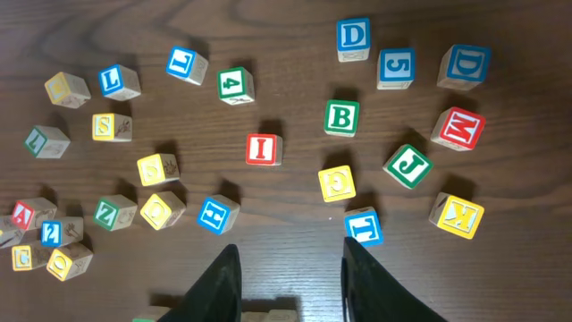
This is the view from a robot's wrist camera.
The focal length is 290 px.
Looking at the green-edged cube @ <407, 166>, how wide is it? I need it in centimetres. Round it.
Somewhere near 3 cm.
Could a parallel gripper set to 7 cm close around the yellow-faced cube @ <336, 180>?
yep
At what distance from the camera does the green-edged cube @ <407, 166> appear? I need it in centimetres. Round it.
Around 26 cm.
